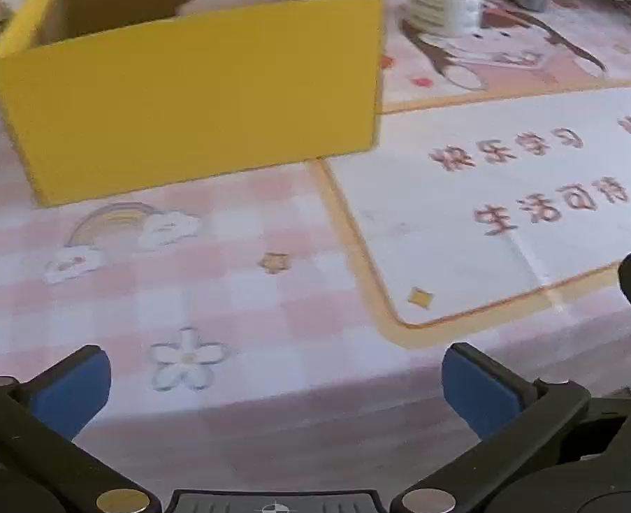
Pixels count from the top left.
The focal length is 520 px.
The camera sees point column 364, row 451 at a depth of 228 mm.
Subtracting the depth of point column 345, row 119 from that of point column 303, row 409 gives -100 mm.
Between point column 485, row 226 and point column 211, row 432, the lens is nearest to point column 211, row 432.
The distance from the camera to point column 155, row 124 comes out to 306 mm.
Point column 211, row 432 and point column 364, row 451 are 71 mm apart.
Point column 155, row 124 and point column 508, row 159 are 249 mm apart.
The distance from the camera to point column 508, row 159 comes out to 363 mm.
